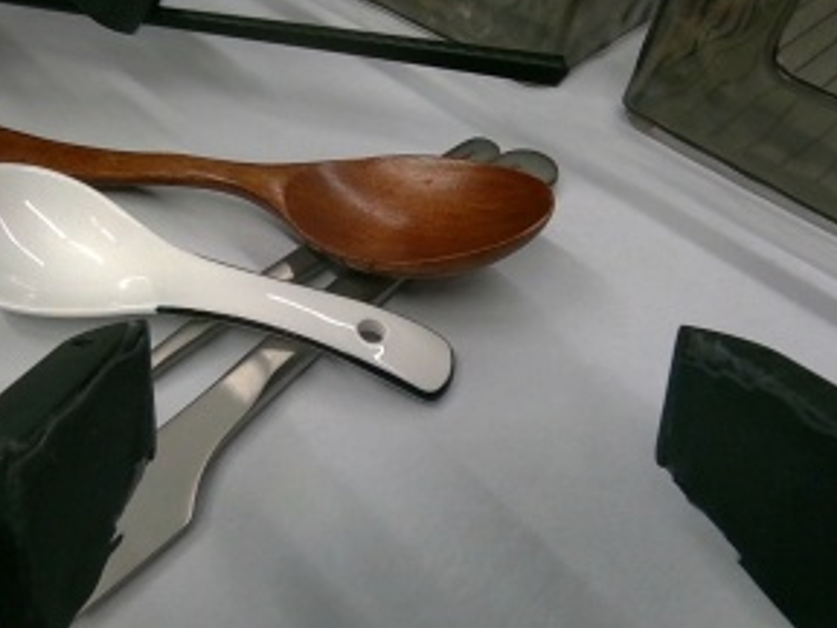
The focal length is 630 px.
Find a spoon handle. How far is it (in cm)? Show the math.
Position in the image: (358, 329)
Edges: (178, 279), (452, 369)
Size in the image = √((452 − 178)² + (369 − 279)²) = 288 px
Physical size ≈ 6.8 cm
Depth = focal length × physical size / size in the image = 630 × 6.8 / 288 = 14.9 cm
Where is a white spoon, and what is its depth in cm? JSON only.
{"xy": [27, 239], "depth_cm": 15.9}
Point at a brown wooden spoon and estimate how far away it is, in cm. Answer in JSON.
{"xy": [414, 216], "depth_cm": 15.0}
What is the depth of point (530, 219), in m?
0.14
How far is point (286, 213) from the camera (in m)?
0.16
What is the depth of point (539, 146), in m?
0.20
